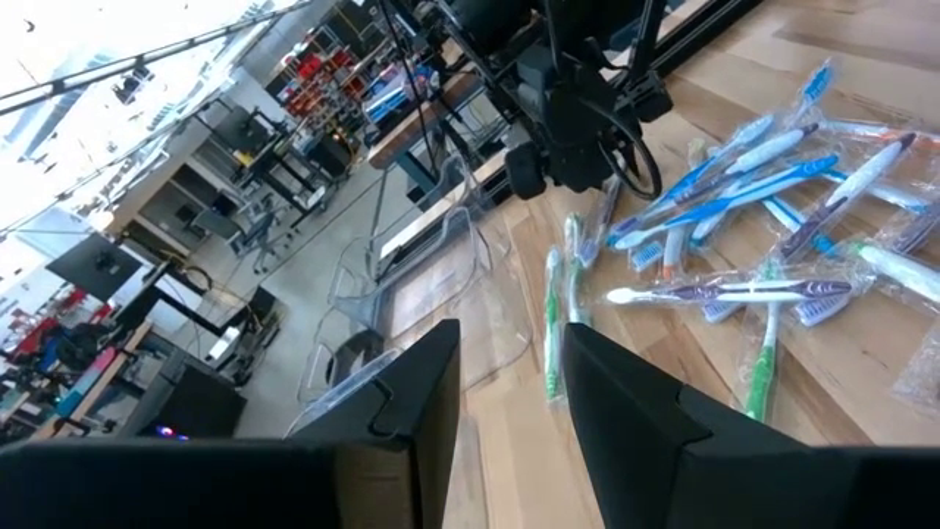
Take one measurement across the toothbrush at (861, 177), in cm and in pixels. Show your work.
Actual size ≈ 12.0 cm
Edges: (782, 251), (911, 132)
Size in the image = √((911 − 782)² + (251 − 132)²) = 176 px
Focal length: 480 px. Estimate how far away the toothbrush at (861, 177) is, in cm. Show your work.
Depth = focal length × actual size / size in the image = 480 × 12.0 / 176 = 32.7 cm
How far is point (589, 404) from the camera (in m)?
0.088
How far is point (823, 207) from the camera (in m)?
0.342
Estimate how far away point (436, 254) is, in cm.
78.8
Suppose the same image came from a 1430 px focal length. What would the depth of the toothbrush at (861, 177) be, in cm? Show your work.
Depth = focal length × actual size / size in the image = 1430 × 12.0 / 176 = 97.5 cm
